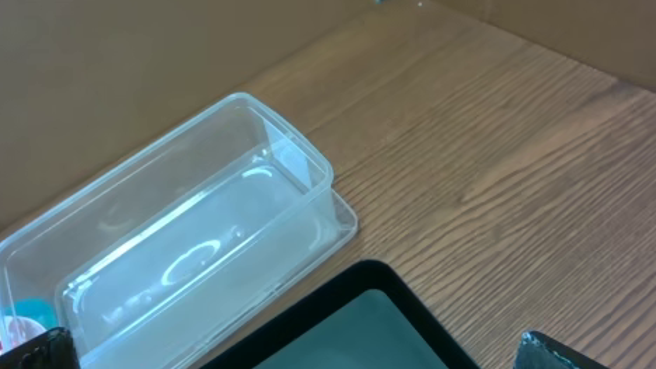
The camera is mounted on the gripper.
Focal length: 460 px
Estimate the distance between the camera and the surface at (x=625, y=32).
0.531 m.
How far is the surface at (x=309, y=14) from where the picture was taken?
That's 0.715 m.
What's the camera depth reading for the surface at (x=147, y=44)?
Maybe 0.586 m.
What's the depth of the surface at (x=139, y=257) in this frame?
0.519 m, roughly.
